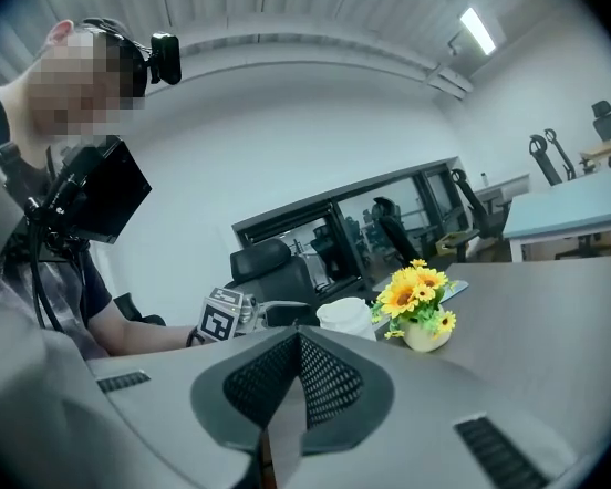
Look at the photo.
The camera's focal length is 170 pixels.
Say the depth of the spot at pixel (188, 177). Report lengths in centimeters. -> approximately 104.6 centimetres
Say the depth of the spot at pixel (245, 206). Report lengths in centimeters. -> approximately 115.2 centimetres
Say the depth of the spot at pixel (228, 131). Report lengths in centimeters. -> approximately 115.6 centimetres
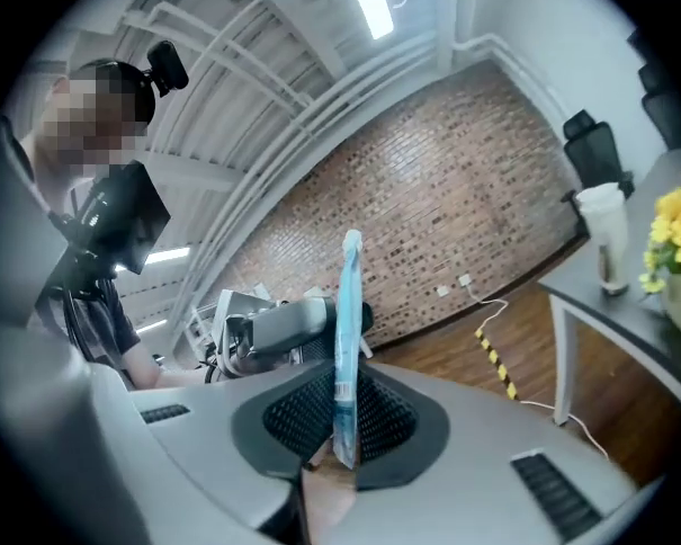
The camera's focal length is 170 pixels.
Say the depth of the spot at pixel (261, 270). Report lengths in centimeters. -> approximately 240.6 centimetres
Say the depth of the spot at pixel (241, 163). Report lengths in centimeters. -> approximately 178.2 centimetres
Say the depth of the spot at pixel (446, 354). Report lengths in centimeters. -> approximately 121.4 centimetres
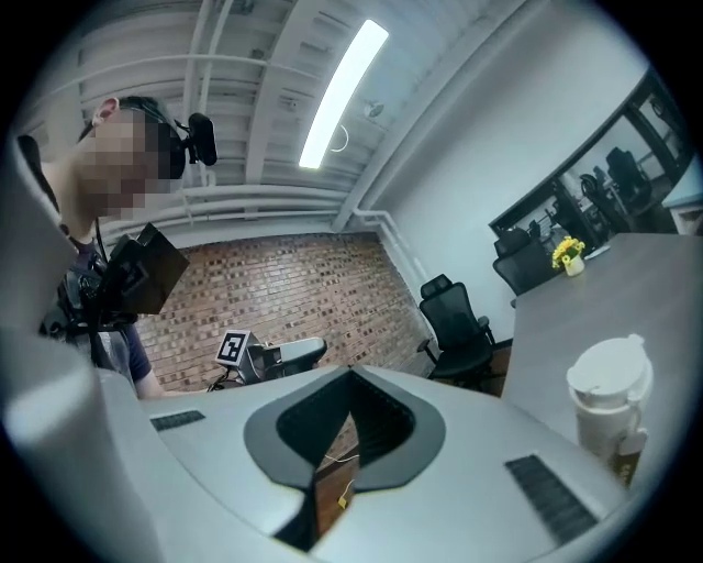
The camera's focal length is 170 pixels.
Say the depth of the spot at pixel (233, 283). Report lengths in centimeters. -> approximately 129.2 centimetres
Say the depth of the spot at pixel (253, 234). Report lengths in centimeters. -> approximately 157.8 centimetres
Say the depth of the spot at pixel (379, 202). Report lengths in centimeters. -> approximately 241.4 centimetres
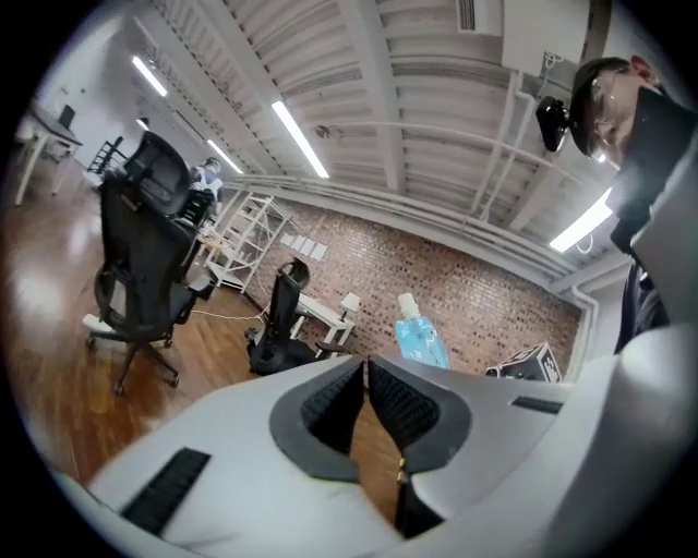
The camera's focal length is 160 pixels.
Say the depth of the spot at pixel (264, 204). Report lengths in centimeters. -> approximately 270.0 centimetres
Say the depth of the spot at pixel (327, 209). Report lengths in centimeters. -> approximately 300.1 centimetres
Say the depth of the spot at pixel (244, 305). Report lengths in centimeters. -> approximately 242.6 centimetres
